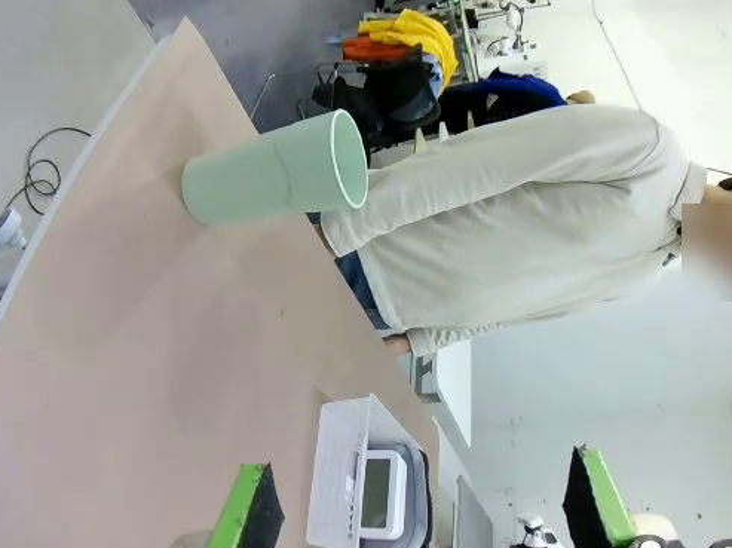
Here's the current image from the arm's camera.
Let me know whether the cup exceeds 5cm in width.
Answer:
yes
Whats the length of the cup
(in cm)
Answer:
17.5
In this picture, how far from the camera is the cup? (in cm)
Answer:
43.4
